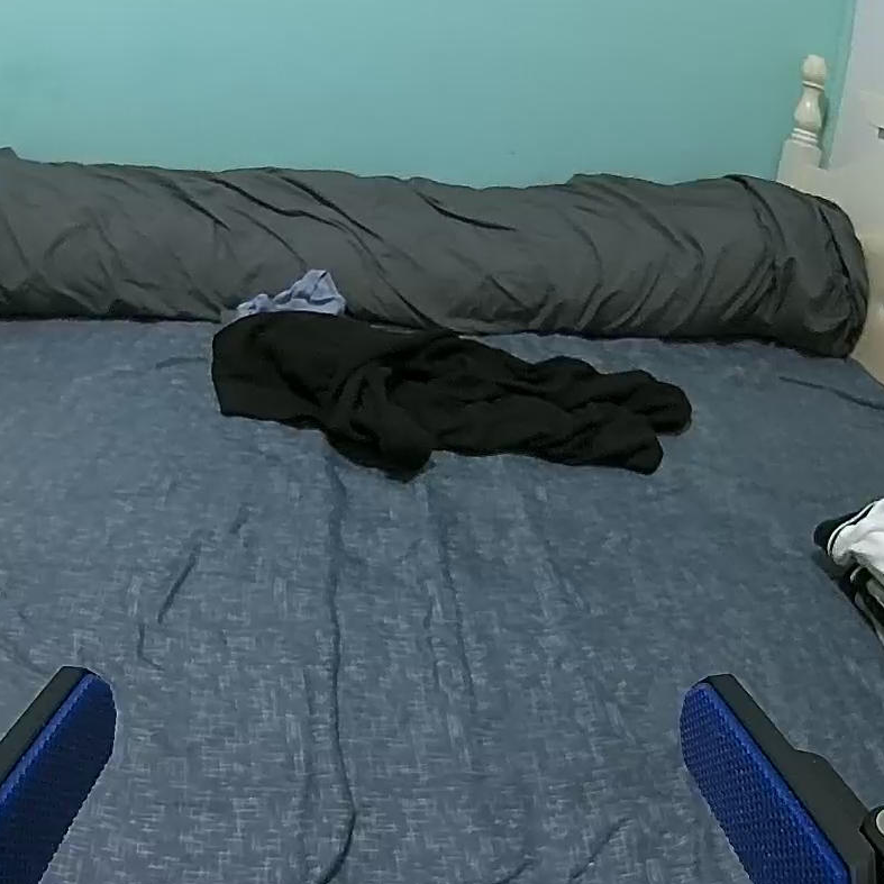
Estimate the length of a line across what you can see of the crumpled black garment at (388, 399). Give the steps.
Actual size ≈ 57.9 cm
Opposite edges: (211, 375), (661, 437)
Size in the image = √((661 - 211)² + (437 - 375)²) = 454 px
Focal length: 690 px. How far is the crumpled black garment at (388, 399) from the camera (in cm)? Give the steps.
Distance from the camera = focal length × actual size / size in the image = 690 × 57.9 / 454 = 88.0 cm
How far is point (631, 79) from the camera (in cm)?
114.7
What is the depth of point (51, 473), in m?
0.711
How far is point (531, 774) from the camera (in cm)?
48.0
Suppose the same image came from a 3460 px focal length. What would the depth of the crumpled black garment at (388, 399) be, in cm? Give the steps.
Distance from the camera = focal length × actual size / size in the image = 3460 × 57.9 / 454 = 441.3 cm
